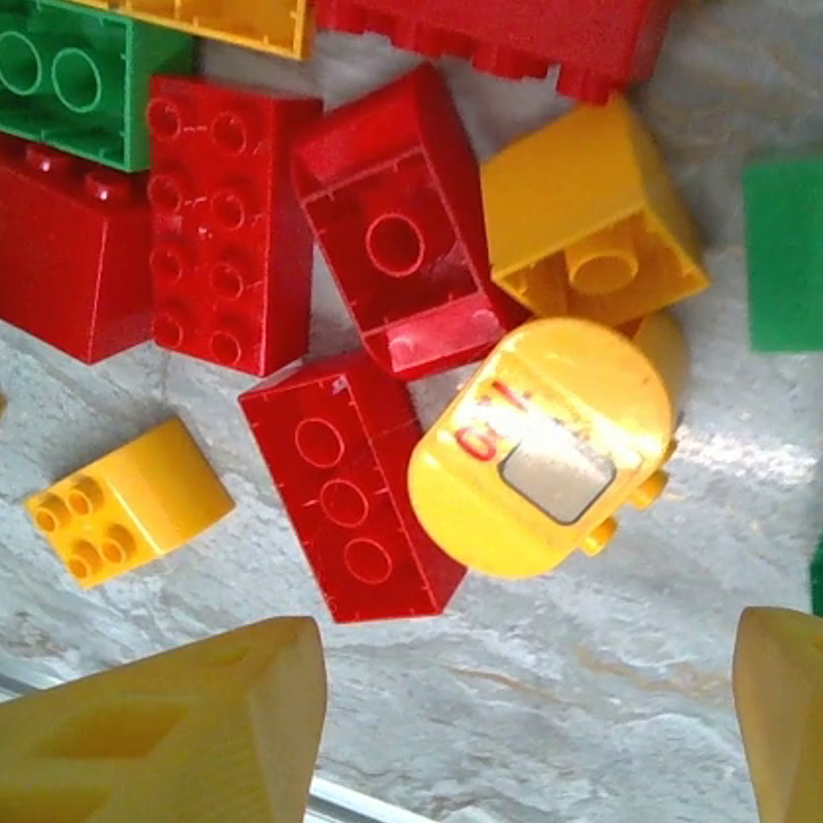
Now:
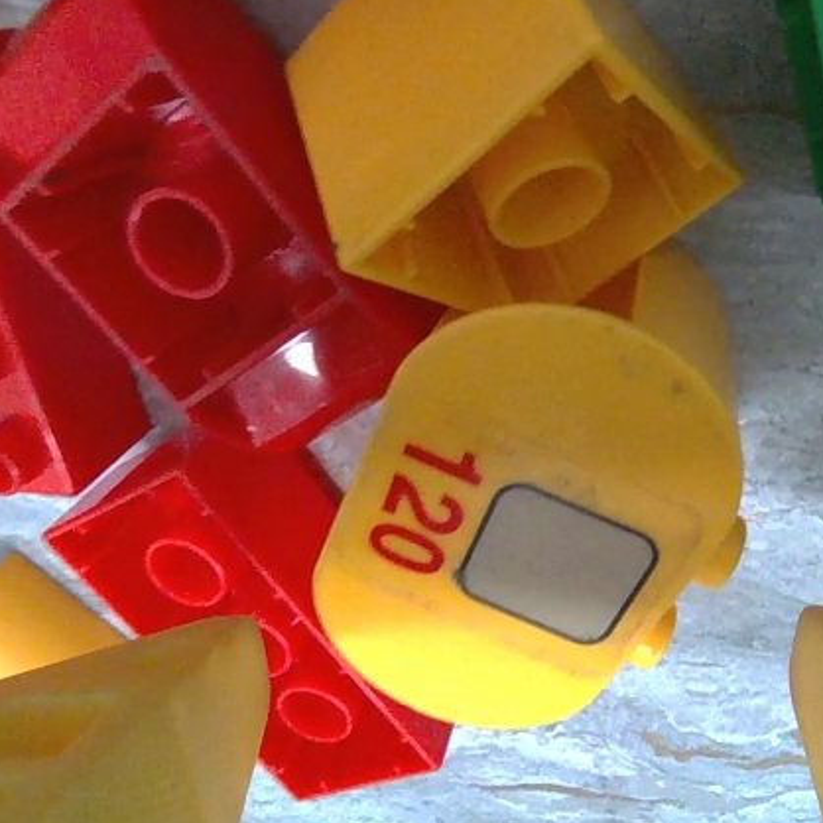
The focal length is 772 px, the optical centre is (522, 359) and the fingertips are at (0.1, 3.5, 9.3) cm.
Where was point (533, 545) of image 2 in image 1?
[547, 456]
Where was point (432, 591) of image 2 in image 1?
[482, 473]
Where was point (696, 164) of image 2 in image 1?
[684, 271]
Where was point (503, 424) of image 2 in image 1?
[549, 382]
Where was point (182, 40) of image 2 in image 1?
[436, 142]
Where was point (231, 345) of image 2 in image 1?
[404, 306]
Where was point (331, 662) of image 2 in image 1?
[394, 521]
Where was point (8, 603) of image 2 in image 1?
[158, 453]
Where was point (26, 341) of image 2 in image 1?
[272, 277]
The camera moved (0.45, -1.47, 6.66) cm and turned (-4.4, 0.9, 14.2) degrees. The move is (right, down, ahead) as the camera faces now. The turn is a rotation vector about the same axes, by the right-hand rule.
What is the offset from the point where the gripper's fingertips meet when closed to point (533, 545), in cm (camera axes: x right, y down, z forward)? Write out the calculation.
Same point in image 1: (547, 456)
Lens distortion: small
Without the rotation = (547, 456) rotated by (4.4, -0.9, -14.2) degrees = (550, 389)
Disparity in y = 389 - 545 = -156 px
Pixels from centre = 389 - 359 = 30 px
Depth = (focal length * move down - pixels from centre * move ahead) / disparity = (772 * (-1.47) - 30 * 6.66) / (-156) = (-1134.84 - 199.8) / (-156) = -1334.64 / (-156) = 8.6 cm
Right of the camera = (x - centre x) * depth / focal length = (533 - 522) * 8.6 / 772 = 0.1 cm
Down from the camera = (y - centre y) * depth / focal length = (545 - 359) * 8.6 / 772 = 2.1 cm
Offset = (right, down, depth) - fingertips = (0.1, 2.1, 8.6) - (0.1, 3.5, 9.3) = (0.0, -1.4, -0.7) cm
If I closed now, would that point be between the fingertips? maybe
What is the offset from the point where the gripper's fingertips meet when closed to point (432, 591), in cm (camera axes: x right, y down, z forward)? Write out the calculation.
Same point in image 1: (482, 473)
Lens distortion: small
Without the rotation = (482, 473) rotated by (4.4, -0.9, -14.2) degrees = (492, 421)
Disparity in y = 421 - 591 = -170 px
Pixels from centre = 421 - 359 = 62 px
Depth = (focal length * move down - pixels from centre * move ahead) / disparity = (772 * (-1.47) - 62 * 6.66) / (-170) = (-1134.84 - 412.92) / (-170) = -1547.76 / (-170) = 9.1 cm
Right of the camera = (x - centre x) * depth / focal length = (432 - 522) * 9.1 / 772 = -1.1 cm
Down from the camera = (y - centre y) * depth / focal length = (591 - 359) * 9.1 / 772 = 2.7 cm
Offset = (right, down, depth) - fingertips = (-1.1, 2.7, 9.1) - (0.1, 3.5, 9.3) = (-1.2, -0.8, -0.2) cm
If I closed now, would that point be between the fingertips? yes
